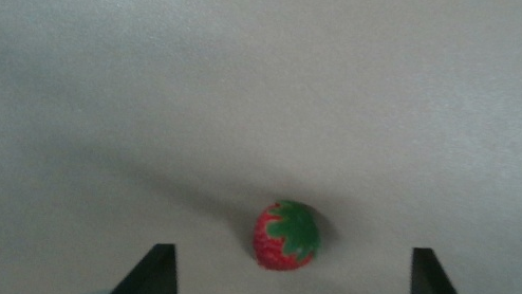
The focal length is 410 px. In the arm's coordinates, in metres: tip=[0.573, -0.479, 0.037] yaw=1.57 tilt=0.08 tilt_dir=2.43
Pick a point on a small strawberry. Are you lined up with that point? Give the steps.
Small strawberry: pixel (286, 235)
Going straight down, the gripper lands at: (295, 259)
Offset right in the picture ≈ -0.004 m
Offset up in the picture ≈ 0.010 m
Picture right, in the arm's axes = (cos(yaw), sin(yaw)) = (cos(1.57), sin(1.57)) = (0.001, 1.000)
Picture up, in the arm's axes = (-sin(yaw), cos(yaw)) = (-1.000, 0.001)
Move = offset right · picture right + offset up · picture up = -0.004 · (0.001, 1.000) + 0.010 · (-1.000, 0.001) = (-0.010, -0.004) m
Target = tip + move = (0.573, -0.479) + (-0.010, -0.004) = (0.563, -0.483) m
Distance to move = √((-0.010)² + (-0.004)²) = 0.011 m
Lined up (within 0.02 m)? 0.011 < 0.02, so yes
